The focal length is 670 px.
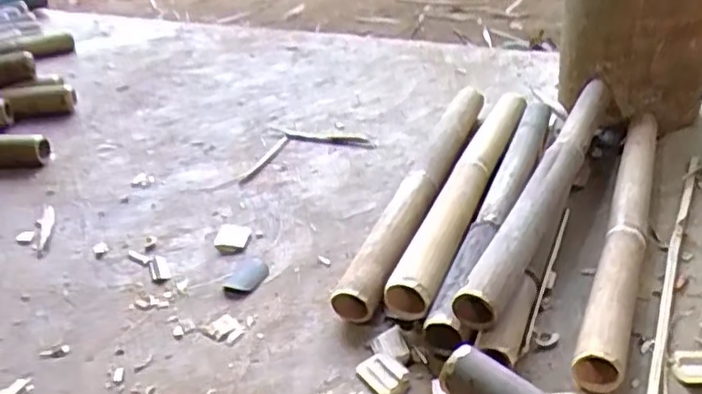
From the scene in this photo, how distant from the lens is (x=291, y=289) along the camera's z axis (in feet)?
2.912

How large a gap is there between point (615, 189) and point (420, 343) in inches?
15.49

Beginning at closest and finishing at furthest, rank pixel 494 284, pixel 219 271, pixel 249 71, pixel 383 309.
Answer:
pixel 494 284, pixel 383 309, pixel 219 271, pixel 249 71

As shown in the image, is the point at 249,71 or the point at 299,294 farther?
the point at 249,71

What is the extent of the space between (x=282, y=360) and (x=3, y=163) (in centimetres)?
66.6

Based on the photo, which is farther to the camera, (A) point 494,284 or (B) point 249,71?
(B) point 249,71

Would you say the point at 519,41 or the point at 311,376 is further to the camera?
the point at 519,41

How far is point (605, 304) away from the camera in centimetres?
73.4

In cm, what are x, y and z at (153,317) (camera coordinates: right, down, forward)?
(-25.3, 15.5, 86.1)

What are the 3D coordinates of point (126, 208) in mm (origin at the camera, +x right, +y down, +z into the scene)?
(-365, 19, 1091)

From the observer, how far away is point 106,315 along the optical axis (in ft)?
2.853

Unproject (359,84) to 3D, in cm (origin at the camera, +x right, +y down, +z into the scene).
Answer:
(1.9, -24.5, 146.2)

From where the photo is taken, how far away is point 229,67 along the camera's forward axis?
159.1cm

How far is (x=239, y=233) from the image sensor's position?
3.269 feet

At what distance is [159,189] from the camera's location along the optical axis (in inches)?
44.59

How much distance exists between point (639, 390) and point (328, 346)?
1.116ft

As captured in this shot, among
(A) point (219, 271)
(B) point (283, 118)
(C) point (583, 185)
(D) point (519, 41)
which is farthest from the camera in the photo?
(D) point (519, 41)

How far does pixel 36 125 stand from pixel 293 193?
0.577 m

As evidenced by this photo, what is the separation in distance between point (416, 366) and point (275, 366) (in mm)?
162

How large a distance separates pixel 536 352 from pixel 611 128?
0.552 metres

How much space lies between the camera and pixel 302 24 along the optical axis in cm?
238.3

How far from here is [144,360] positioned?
80.3cm

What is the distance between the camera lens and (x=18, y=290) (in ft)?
3.037
